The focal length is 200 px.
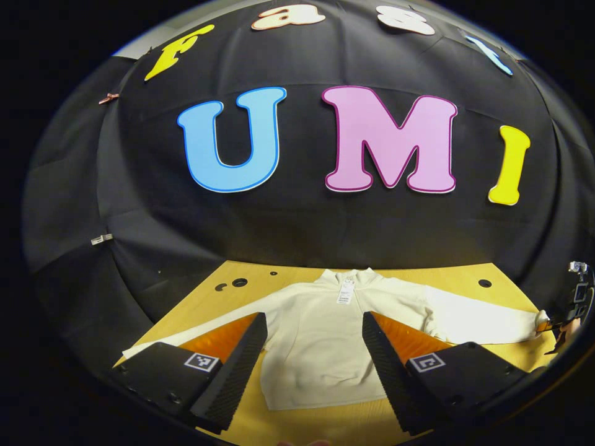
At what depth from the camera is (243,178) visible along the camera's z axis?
20.02 inches

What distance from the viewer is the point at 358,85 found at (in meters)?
0.350

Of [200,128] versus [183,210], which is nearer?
[200,128]

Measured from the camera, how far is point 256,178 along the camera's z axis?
50.6 centimetres

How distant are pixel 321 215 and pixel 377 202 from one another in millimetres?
155

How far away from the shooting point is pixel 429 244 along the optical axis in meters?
0.509

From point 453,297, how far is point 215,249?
824 mm

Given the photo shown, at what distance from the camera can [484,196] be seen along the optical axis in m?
0.385

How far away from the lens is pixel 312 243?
0.605m

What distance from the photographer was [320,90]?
37.5 centimetres

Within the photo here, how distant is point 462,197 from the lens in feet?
1.350

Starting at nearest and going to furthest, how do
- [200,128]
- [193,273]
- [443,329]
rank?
1. [443,329]
2. [200,128]
3. [193,273]

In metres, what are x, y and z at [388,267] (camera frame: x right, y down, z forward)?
(0.301, 0.167, 0.591)

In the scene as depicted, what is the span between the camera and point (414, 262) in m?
0.547

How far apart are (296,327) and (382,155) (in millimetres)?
491

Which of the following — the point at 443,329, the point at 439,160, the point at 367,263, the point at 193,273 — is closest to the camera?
the point at 443,329

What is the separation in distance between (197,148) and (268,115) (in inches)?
9.31

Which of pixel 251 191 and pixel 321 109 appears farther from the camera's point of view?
pixel 251 191

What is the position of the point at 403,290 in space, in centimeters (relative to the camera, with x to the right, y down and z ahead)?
(29.0, 21.3, 46.0)

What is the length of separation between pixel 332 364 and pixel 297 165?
0.513m

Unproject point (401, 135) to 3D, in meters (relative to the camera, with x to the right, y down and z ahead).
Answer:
(0.240, -0.241, 0.382)

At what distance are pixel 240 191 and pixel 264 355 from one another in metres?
0.472

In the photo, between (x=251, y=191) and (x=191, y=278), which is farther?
(x=191, y=278)
